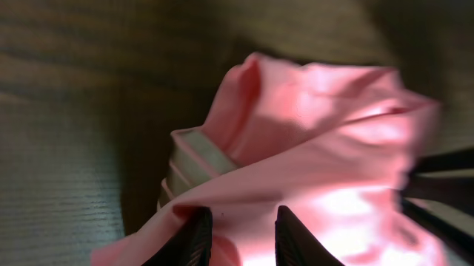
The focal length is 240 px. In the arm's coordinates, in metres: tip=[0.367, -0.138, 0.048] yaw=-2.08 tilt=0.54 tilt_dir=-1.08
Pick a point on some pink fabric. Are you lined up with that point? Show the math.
Pink fabric: at (320, 125)
Where the gripper would land: (208, 187)
Error right in the picture ≈ 0.073 m
Error up in the picture ≈ 0.040 m
Picture right, in the arm's axes = (cos(yaw), sin(yaw)) = (cos(-2.08), sin(-2.08)) = (-0.487, -0.873)
Picture up, in the arm's axes = (-sin(yaw), cos(yaw)) = (0.873, -0.487)
Move = error right · picture right + error up · picture up = 0.073 · (-0.487, -0.873) + 0.040 · (0.873, -0.487) = (-0.001, -0.083) m
Goal = tip + move = (0.367, -0.138) + (-0.001, -0.083) = (0.366, -0.221) m
Length of the move = √((-0.001)² + (-0.083)²) = 0.083 m
Lined up (within 0.02 m)? 0.083 ≥ 0.02, so no
